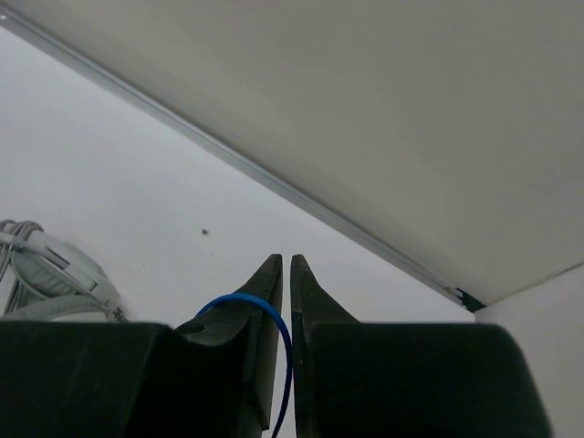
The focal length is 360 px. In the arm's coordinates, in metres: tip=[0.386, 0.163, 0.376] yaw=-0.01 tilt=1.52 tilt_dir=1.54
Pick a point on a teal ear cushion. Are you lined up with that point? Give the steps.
Teal ear cushion: pixel (49, 309)
Going straight down, the gripper lands at: (173, 401)
Gap right in the image ≈ -0.132 m
Gap up in the image ≈ 0.049 m
Image right, in the arm's axes = (cos(yaw), sin(yaw)) = (cos(-0.01), sin(-0.01)) = (1.000, -0.010)
Image up, in the arm's axes = (-sin(yaw), cos(yaw)) = (0.010, 1.000)
Move = gap right · image right + gap up · image up = -0.132 · (1.000, -0.010) + 0.049 · (0.010, 1.000) = (-0.132, 0.050) m
New position = tip + move = (0.386, 0.163) + (-0.132, 0.050) = (0.254, 0.213) m
Length of the move = √((-0.132)² + 0.050²) = 0.141 m
Lined up (within 0.02 m)? 0.141 ≥ 0.02, so no
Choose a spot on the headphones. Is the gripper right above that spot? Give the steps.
Headphones: pixel (61, 285)
Going straight down, the gripper lands at: (173, 401)
Gap right in the image ≈ -0.136 m
Gap up in the image ≈ 0.081 m
Image right, in the arm's axes = (cos(yaw), sin(yaw)) = (cos(-0.01), sin(-0.01)) = (1.000, -0.010)
Image up, in the arm's axes = (-sin(yaw), cos(yaw)) = (0.010, 1.000)
Move = gap right · image right + gap up · image up = -0.136 · (1.000, -0.010) + 0.081 · (0.010, 1.000) = (-0.135, 0.082) m
New position = tip + move = (0.386, 0.163) + (-0.135, 0.082) = (0.251, 0.245) m
Length of the move = √((-0.135)² + 0.082²) = 0.158 m
Lined up (within 0.02 m)? 0.158 ≥ 0.02, so no
